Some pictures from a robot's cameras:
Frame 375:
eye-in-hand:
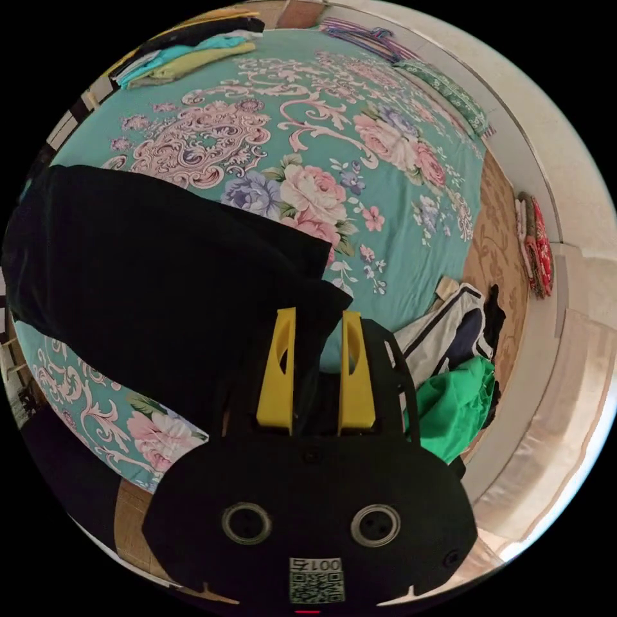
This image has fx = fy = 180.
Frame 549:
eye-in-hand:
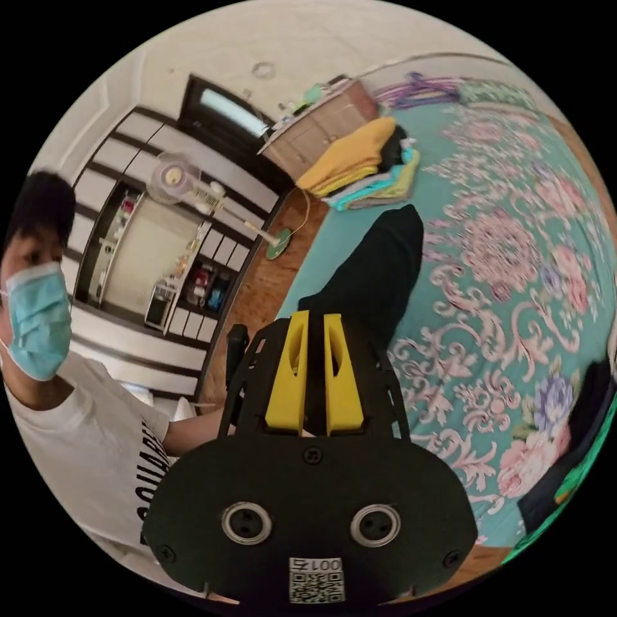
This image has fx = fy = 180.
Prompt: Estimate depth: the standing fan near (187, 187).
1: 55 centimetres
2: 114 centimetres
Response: 2

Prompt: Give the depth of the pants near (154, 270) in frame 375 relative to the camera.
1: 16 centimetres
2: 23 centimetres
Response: 1

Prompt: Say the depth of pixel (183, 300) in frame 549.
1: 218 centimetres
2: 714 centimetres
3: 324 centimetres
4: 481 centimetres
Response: 1

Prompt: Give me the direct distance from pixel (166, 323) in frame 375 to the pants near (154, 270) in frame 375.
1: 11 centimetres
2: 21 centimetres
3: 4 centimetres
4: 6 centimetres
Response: 4

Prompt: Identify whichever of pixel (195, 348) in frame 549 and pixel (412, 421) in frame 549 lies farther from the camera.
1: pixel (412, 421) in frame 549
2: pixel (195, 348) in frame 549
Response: 2

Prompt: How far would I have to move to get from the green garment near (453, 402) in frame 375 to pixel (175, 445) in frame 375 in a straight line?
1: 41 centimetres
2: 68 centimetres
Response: 1

